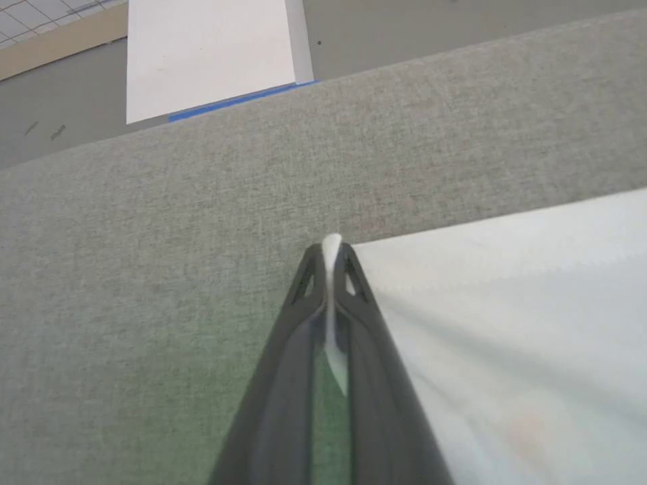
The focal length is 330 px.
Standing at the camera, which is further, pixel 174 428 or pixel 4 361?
pixel 4 361

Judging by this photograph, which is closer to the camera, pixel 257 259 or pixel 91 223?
pixel 257 259

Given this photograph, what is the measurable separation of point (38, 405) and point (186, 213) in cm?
9.3

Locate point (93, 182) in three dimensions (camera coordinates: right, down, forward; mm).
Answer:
(-103, -27, 144)

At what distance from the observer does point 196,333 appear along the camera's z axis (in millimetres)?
114

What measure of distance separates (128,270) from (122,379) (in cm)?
4.0

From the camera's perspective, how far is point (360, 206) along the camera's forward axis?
11.8cm

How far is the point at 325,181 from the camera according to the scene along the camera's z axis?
0.124 meters

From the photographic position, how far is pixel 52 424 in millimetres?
121

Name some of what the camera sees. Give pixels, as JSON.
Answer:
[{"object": "white box", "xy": [211, 53]}, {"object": "garment", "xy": [562, 304]}]

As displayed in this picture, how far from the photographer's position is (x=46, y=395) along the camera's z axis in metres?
0.123

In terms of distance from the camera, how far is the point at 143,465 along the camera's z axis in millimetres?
110

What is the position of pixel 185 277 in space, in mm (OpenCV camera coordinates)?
(-51, 13, 121)

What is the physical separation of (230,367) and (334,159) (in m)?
0.082

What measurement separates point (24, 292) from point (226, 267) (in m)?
0.095

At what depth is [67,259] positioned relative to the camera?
135 millimetres

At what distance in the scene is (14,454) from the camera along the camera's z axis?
0.122 metres
